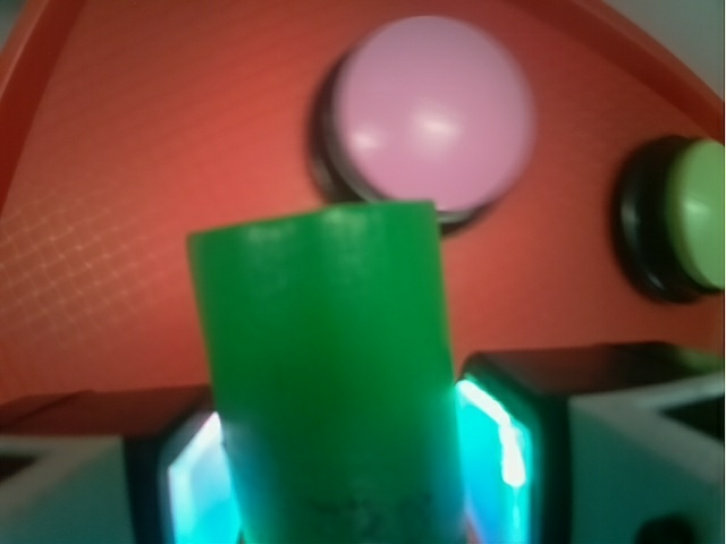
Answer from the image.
Does the point at (631, 68) appear deeper in the image than the point at (246, 52)?
A: No
B: Yes
=> B: Yes
How far does the point at (211, 58) sit from the point at (247, 197)?
A: 58 millimetres
B: 22 millimetres
C: 36 millimetres
D: 14 millimetres
=> A: 58 millimetres
What's the camera's distance to the point at (211, 58)?
A: 248 millimetres
B: 145 millimetres
=> B: 145 millimetres
